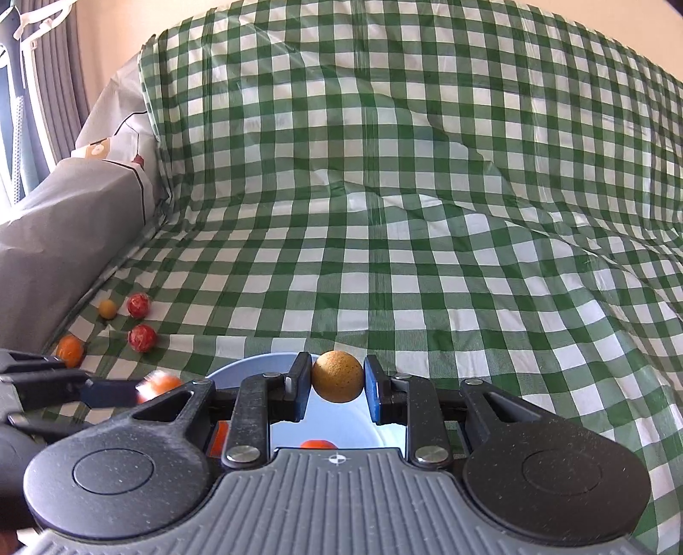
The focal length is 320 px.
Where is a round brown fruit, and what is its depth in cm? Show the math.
Pixel: (337, 376)
Edges: (337, 350), (337, 403)
Size in the image = 403 - 350 = 53 px
Physical size ≈ 2.1 cm
Distance from the camera = focal length · physical size / size in the image = 320 · 2.1 / 53 = 12.7 cm
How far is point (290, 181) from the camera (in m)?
0.534
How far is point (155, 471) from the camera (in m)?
0.046
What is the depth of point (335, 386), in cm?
11.8
